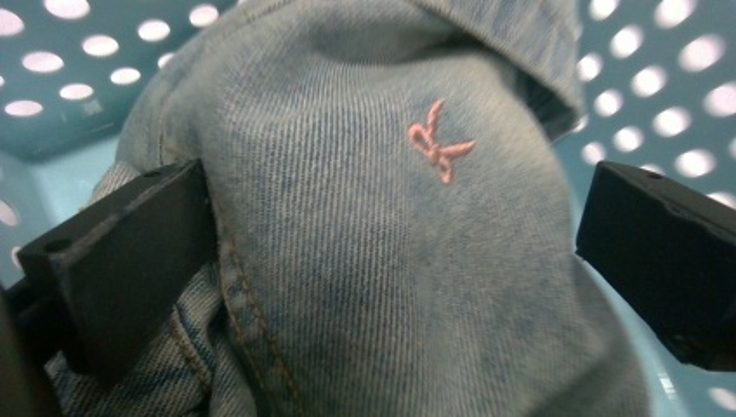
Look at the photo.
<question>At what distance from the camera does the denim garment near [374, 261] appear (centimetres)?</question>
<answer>6.7 centimetres</answer>
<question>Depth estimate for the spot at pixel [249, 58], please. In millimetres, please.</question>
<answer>74 millimetres</answer>
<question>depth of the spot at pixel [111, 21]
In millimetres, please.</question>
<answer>101 millimetres</answer>
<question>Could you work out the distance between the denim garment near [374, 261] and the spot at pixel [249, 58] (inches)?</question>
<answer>1.8 inches</answer>
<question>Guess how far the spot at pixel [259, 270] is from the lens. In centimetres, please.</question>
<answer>6.7 centimetres</answer>
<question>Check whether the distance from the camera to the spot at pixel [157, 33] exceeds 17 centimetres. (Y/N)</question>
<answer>N</answer>
